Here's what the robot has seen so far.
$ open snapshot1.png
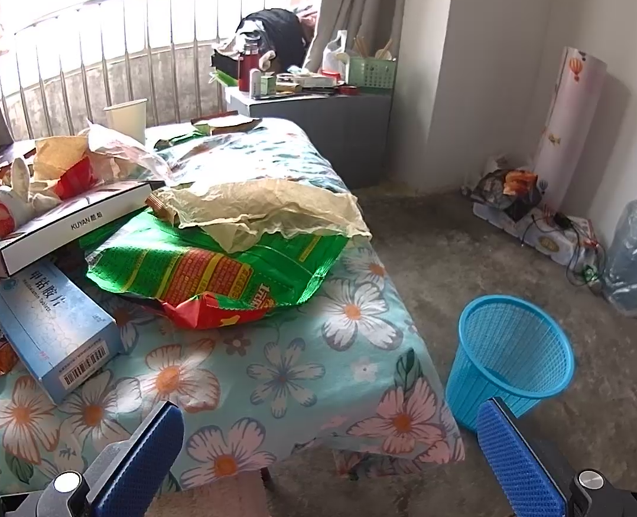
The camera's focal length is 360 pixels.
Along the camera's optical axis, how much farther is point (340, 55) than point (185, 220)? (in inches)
38.8 inches
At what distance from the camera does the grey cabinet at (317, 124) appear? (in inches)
48.9 inches
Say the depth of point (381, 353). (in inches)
9.0 inches
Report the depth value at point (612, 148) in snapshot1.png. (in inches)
42.3 inches
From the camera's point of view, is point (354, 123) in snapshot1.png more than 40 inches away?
Yes
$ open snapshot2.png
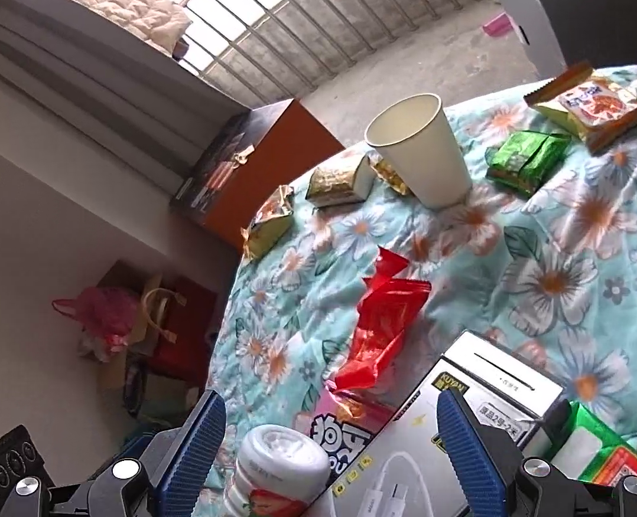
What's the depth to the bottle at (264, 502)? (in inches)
7.5 inches
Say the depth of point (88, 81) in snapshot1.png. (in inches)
69.6 inches
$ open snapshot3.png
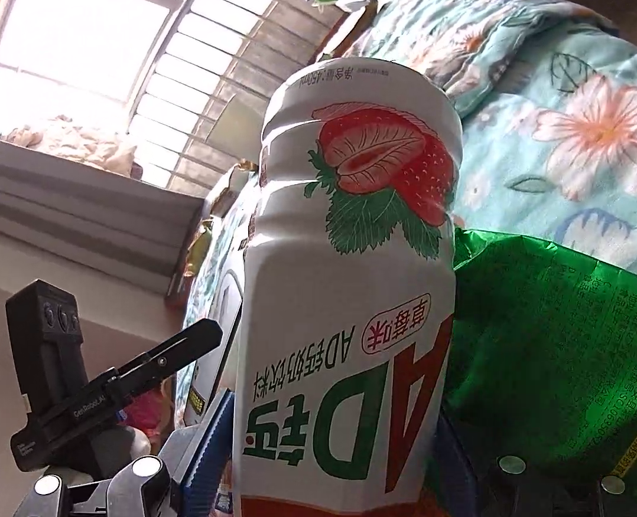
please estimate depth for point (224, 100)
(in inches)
82.9 inches
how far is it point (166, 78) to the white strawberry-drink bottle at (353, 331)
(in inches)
93.5 inches
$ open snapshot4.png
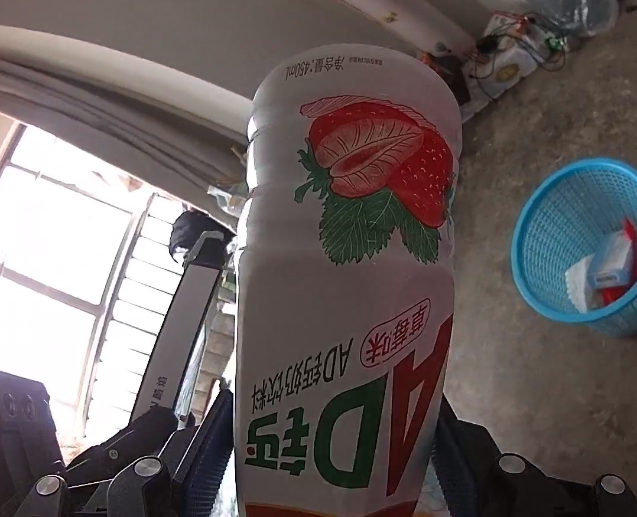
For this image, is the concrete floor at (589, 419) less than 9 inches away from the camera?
No
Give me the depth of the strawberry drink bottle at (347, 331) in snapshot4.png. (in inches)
3.1 inches
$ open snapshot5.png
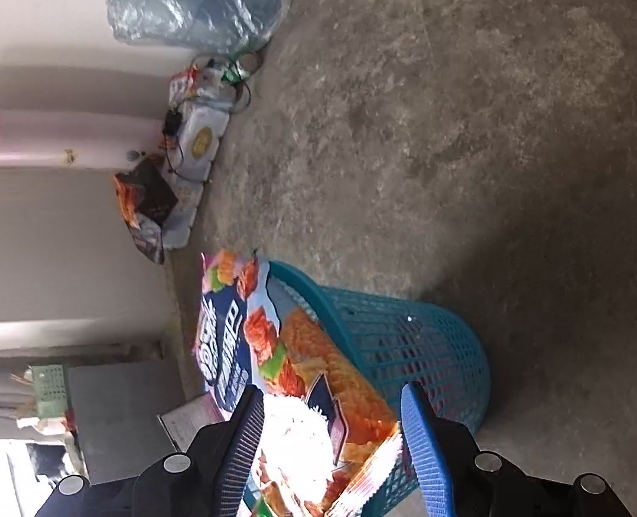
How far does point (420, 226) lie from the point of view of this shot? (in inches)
16.4 inches
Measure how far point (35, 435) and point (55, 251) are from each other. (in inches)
29.2 inches
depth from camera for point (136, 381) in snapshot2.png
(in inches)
47.4 inches
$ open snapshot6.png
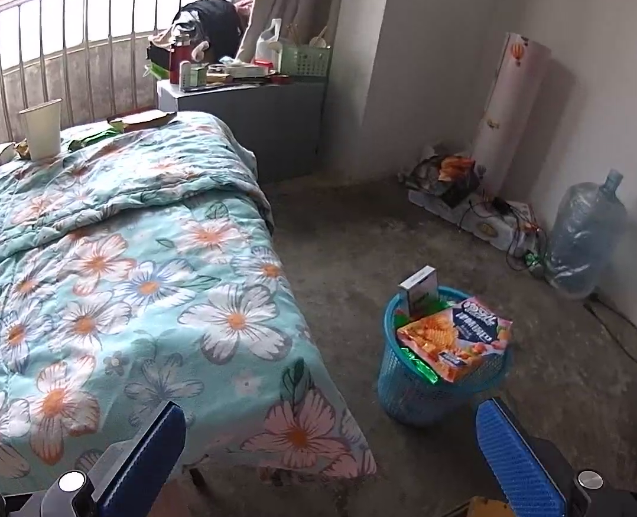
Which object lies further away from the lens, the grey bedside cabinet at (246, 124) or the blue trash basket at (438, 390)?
The grey bedside cabinet
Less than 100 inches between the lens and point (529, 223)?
Yes
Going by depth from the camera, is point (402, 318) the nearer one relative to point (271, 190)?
Yes
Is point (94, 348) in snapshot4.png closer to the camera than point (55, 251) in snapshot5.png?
No
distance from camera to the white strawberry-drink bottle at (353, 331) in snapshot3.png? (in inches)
3.2 inches
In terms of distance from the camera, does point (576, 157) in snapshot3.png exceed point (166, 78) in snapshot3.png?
No
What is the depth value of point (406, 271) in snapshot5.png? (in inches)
17.0 inches
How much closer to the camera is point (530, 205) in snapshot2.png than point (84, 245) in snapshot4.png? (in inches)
79.4 inches
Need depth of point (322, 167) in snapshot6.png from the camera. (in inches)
61.2 inches
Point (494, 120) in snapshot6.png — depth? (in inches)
48.7 inches
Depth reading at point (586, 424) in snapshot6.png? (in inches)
27.7 inches
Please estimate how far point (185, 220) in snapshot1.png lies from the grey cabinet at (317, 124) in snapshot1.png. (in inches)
42.9 inches
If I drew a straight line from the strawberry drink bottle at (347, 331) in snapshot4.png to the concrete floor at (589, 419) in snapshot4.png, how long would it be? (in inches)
23.7 inches
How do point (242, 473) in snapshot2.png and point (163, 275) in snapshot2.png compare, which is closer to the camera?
Point (242, 473) in snapshot2.png
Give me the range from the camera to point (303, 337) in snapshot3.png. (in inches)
3.2 inches
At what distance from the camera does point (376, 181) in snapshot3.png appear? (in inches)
3.5 inches
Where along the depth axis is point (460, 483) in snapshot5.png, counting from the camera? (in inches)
2.5 inches
